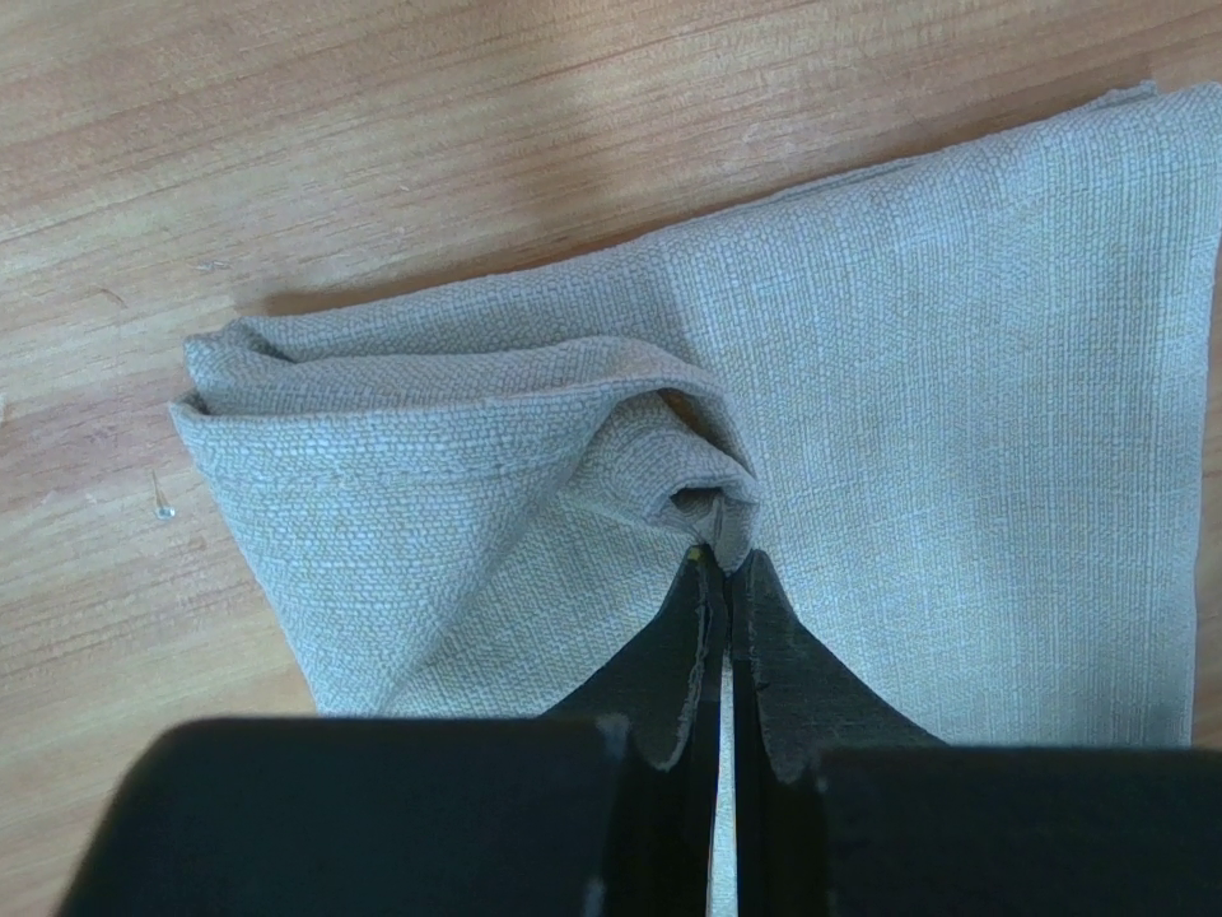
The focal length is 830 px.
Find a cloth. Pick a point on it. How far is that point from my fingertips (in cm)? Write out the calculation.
Where the fingertips would meet: at (730, 572), depth ≈ 14.9 cm
Cloth: at (861, 380), depth ≈ 14.8 cm
Forward = object depth - fingertip depth = 14.8 - 14.9 = -0.1 cm
Right of the fingertips ≈ 2.3 cm
Down from the fingertips ≈ -3.4 cm
Distance = √(forward² + right² + down²) = √((-0.1)² + 2.3² + (-3.4)²) = 4.1 cm
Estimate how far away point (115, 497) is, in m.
0.137
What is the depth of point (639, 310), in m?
0.135
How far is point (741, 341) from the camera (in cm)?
14.0
